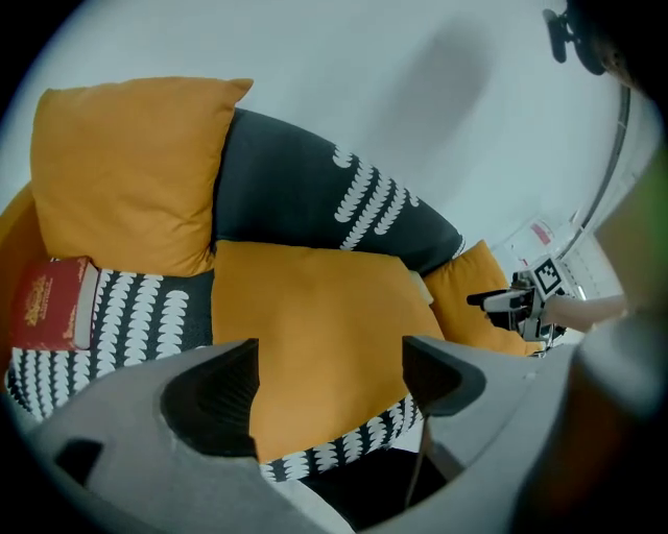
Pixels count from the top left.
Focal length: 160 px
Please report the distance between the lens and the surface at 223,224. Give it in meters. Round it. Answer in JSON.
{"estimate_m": 0.33}
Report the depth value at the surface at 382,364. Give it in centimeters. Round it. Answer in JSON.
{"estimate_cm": 25}
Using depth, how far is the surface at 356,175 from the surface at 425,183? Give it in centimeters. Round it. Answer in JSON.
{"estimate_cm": 26}
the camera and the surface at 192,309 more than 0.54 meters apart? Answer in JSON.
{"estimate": false}
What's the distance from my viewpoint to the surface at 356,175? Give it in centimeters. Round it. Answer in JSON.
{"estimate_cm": 35}
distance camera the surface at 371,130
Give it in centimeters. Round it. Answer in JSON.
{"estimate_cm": 31}
